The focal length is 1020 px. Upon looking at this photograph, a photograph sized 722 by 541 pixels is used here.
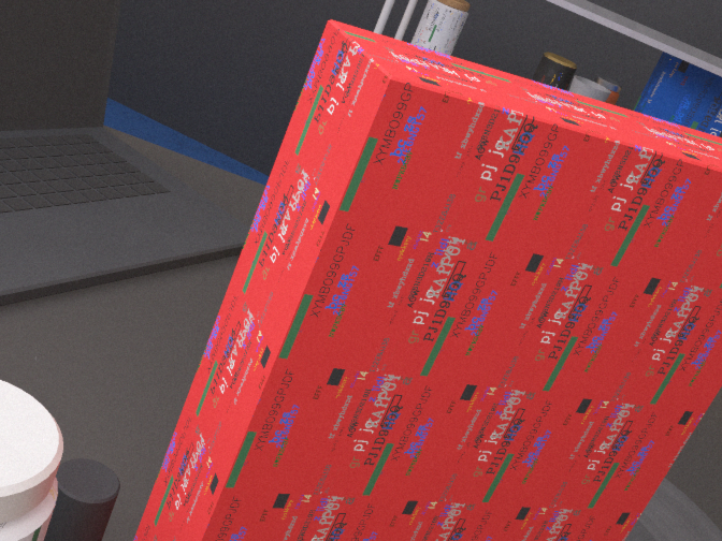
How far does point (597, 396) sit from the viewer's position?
394 mm

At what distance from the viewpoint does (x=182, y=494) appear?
38.0 cm

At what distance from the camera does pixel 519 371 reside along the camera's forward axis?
1.218 ft

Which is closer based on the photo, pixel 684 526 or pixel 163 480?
pixel 163 480

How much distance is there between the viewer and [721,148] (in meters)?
0.396

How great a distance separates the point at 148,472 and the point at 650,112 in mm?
1655

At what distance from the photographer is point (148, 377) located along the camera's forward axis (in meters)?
0.647

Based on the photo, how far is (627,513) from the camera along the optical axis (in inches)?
17.36

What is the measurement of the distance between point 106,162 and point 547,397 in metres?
0.604

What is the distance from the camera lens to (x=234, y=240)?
851mm

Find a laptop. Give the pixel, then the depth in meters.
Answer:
[11, 152], 0.834 meters

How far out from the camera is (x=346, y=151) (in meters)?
0.307

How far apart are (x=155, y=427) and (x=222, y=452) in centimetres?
26.3

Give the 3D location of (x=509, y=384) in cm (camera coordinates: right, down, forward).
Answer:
(5.4, 4.2, 37.3)

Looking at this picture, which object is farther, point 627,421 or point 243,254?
point 627,421

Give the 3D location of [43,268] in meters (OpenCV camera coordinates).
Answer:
(-0.218, -0.001, 0.692)

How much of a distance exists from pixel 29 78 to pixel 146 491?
18.27 inches

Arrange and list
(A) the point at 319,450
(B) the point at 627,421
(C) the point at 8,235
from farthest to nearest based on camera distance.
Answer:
(C) the point at 8,235 → (B) the point at 627,421 → (A) the point at 319,450
